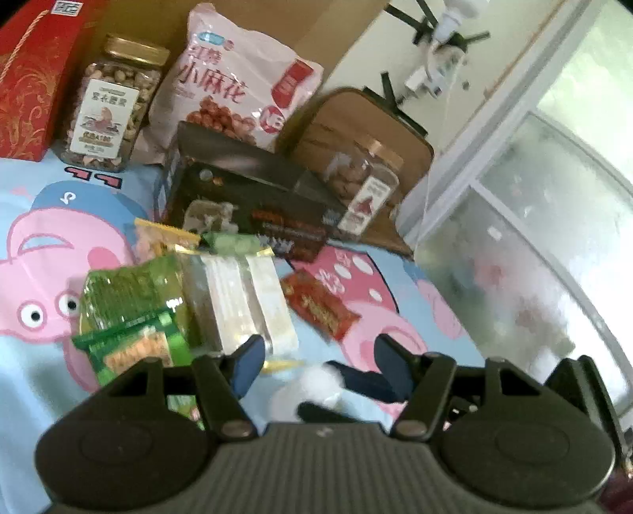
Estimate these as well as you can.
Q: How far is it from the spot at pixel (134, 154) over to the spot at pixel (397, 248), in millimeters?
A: Approx. 532 millimeters.
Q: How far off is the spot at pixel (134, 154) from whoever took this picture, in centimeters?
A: Approx. 30.9 centimeters.
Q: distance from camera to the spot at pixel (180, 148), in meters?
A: Approx. 0.222 meters.
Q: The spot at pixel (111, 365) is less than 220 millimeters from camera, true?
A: Yes.
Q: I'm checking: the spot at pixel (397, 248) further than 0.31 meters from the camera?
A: Yes.
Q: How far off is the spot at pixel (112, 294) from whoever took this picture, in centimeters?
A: Approx. 15.0 centimeters.
